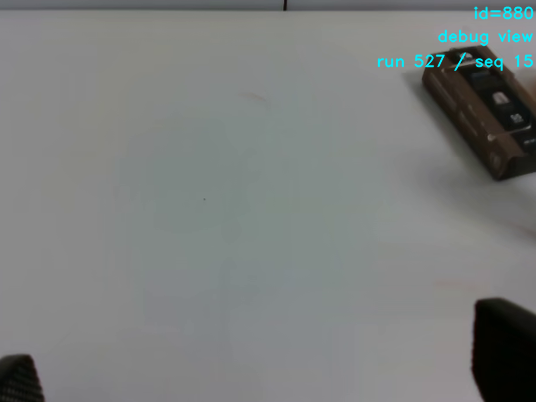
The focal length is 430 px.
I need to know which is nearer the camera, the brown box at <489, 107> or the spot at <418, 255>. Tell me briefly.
The spot at <418, 255> is closest.
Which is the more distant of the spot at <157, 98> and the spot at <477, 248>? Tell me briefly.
The spot at <157, 98>, it's more distant.
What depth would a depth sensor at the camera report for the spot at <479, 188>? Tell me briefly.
Roughly 0.451m.
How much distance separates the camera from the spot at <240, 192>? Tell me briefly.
The camera is 0.450m from the spot at <240, 192>.
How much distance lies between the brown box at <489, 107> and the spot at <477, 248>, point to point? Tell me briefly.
About 0.168m.
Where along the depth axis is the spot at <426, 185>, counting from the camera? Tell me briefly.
Estimated at 0.455m.
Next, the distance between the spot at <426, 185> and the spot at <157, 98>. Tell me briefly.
The distance is about 0.334m.
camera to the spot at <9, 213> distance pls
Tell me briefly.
About 0.435m.
